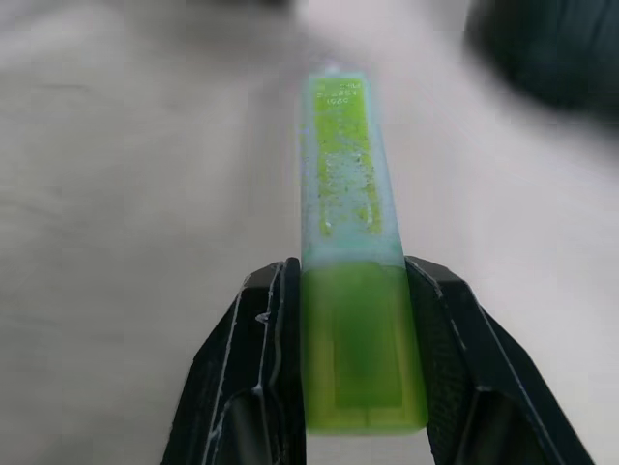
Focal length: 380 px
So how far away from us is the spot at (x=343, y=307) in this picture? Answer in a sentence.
The estimated depth of the spot at (x=343, y=307) from the camera is 0.081 m.

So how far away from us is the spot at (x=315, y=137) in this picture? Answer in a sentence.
The estimated depth of the spot at (x=315, y=137) from the camera is 0.111 m.

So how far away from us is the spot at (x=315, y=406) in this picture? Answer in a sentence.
The estimated depth of the spot at (x=315, y=406) from the camera is 0.072 m.

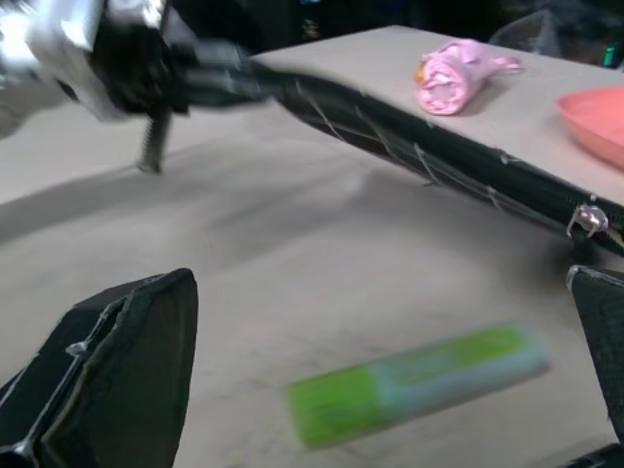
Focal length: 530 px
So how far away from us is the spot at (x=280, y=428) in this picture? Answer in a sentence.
The estimated depth of the spot at (x=280, y=428) from the camera is 0.218 m.

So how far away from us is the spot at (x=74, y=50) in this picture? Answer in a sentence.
The estimated depth of the spot at (x=74, y=50) from the camera is 0.250 m.

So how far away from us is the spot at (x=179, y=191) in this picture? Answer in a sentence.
The estimated depth of the spot at (x=179, y=191) from the camera is 0.400 m.

